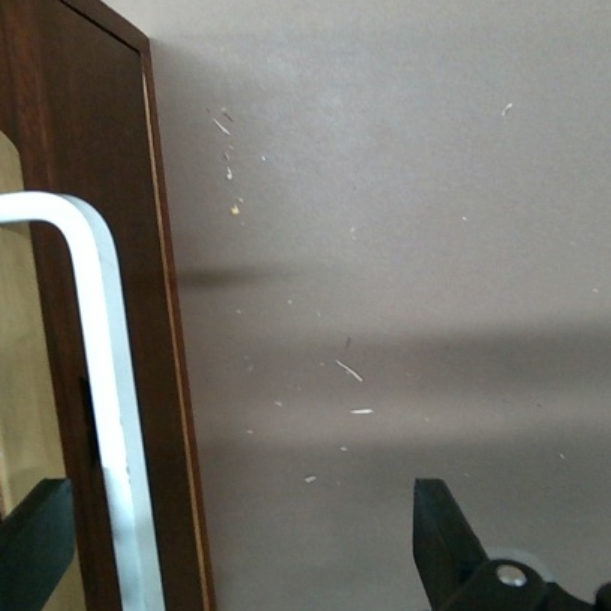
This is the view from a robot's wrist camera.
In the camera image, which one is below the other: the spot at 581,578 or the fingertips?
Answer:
the spot at 581,578
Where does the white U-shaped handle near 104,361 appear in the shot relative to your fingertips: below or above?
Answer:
above
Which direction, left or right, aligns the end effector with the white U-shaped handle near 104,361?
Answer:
left
